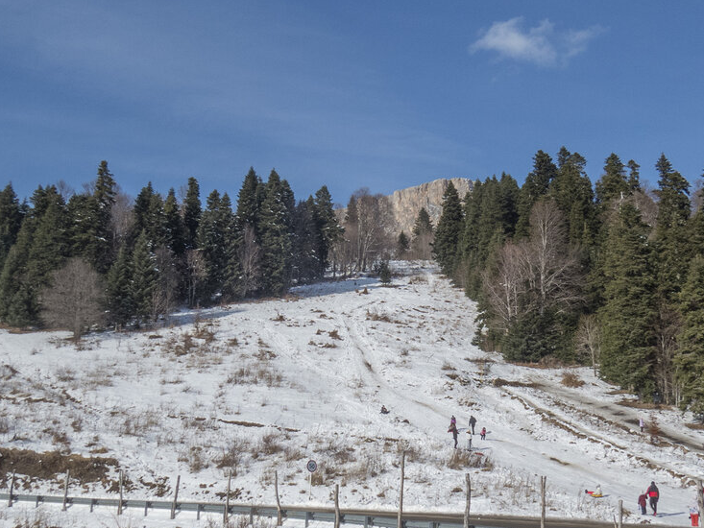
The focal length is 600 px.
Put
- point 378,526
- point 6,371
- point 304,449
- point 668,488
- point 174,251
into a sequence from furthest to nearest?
point 174,251, point 6,371, point 304,449, point 668,488, point 378,526

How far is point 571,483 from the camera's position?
30.6m

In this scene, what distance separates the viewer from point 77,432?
34795 millimetres

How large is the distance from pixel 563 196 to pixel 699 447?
150ft

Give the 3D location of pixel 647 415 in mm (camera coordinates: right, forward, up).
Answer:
(20044, 41919, -10476)

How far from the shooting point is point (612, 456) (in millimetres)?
34768

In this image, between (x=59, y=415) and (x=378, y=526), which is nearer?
(x=378, y=526)

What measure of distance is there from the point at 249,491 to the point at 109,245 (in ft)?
177

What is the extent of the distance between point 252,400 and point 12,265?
134 feet

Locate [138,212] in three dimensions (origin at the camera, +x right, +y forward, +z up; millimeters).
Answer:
(-28614, 78689, 6760)

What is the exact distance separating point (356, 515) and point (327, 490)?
952 centimetres

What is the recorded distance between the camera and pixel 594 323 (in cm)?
5616

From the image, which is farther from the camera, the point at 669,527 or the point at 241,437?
the point at 241,437

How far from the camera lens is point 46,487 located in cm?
2871

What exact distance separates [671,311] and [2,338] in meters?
60.8

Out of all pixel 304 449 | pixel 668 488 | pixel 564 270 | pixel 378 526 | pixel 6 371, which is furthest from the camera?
pixel 564 270

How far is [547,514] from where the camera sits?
83.6 ft

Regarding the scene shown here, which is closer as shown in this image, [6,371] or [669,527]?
[669,527]

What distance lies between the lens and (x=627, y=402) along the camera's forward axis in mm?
45483

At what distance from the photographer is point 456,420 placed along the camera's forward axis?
4216cm

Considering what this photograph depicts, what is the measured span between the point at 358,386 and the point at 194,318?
1055 inches

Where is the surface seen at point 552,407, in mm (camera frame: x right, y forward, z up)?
(14533, 44246, -10613)

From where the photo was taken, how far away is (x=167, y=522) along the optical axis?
74.9 ft
